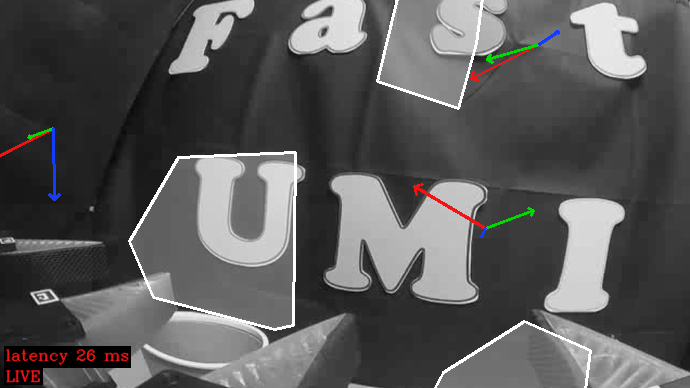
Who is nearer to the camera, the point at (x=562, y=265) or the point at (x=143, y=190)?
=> The point at (x=562, y=265).
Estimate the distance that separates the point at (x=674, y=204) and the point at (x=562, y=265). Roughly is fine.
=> ~34 cm.
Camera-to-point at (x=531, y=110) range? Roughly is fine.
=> ~69 cm.
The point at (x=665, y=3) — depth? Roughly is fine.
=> ~57 cm.
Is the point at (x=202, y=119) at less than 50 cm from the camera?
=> Nope.
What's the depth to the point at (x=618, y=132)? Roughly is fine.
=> ~61 cm.
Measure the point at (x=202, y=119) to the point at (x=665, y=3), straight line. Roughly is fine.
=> ~153 cm.
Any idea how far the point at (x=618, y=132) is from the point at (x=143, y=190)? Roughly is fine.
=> ~139 cm.
